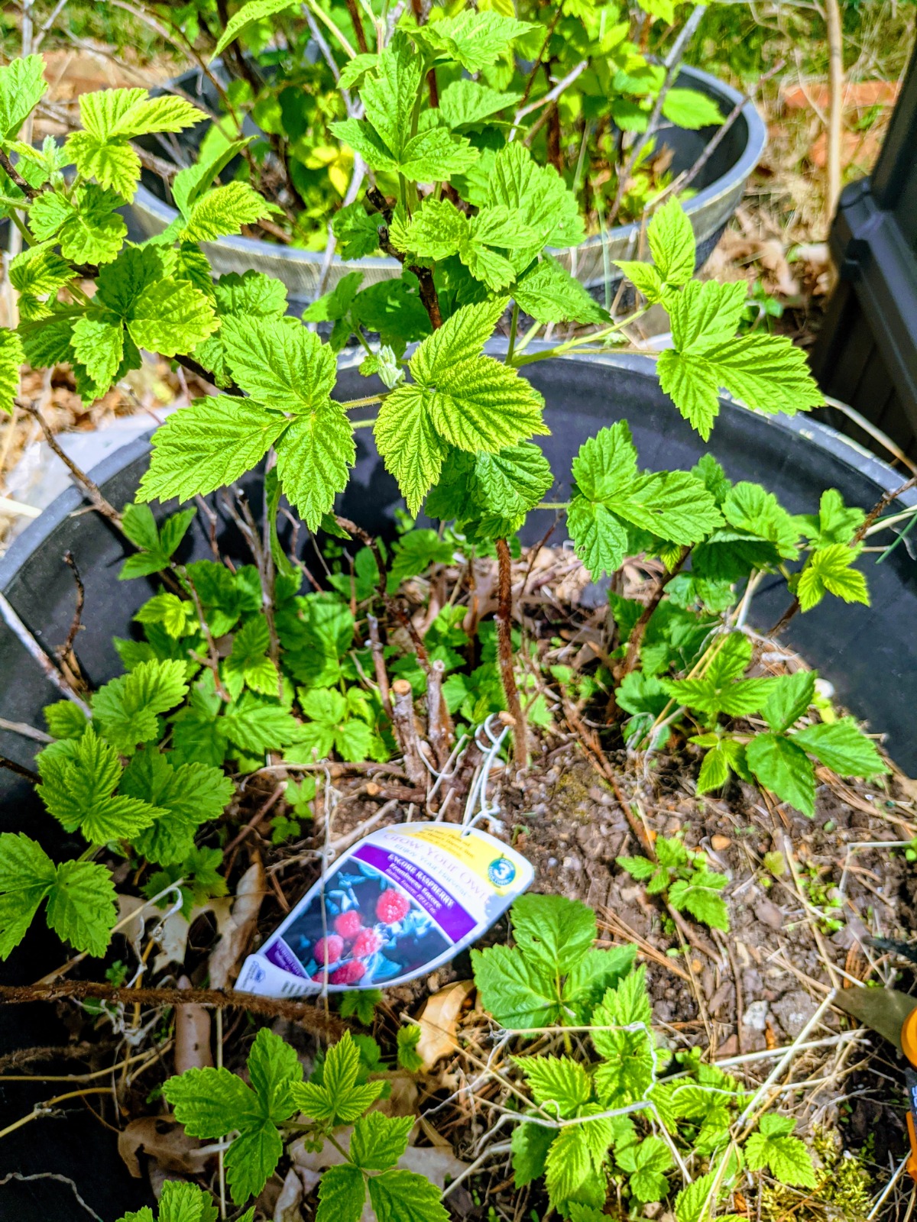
Q1. Could you check if the pot rim near <598, 240> is closer to the camera than 900 millimetres? Return JSON.
A1. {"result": true}

Q2. How far is it from the green raspberry leaf near <208, 446> over to the thorny stem near <507, 651> in millimetres? No need to be exact. Return JSON.
A2. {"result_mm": 170}

Q3. Any idea how far the spot at <840, 881> is from the pot rim near <598, 240> in millimetres? No need to be exact. Return JSON.
A3. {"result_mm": 405}

Q4. Work out how far the green raspberry leaf near <208, 446> is from the camera's viewpoint. Answer in millimetres. No need to be exact. Return JSON.
A4. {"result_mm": 301}

Q5. Quick check: how far is the spot at <824, 857> from the spot at <379, 803> in millimetres? No need to be exact. Return JSON.
A5. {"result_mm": 235}

Q6. From this vantage point, how far off is the thorny stem near <507, 651> in millimetres? No need to be exact. Return JSON.
A6. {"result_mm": 415}

Q7. Between the spot at <840, 881> and the spot at <63, 216>, what's closest to the camera? Return JSON.
A7. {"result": "spot at <63, 216>"}

Q8. I'd like the distance from the camera to the spot at <824, 857>. Answer in millimetres. No need to be exact. Return JSON.
A8. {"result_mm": 477}

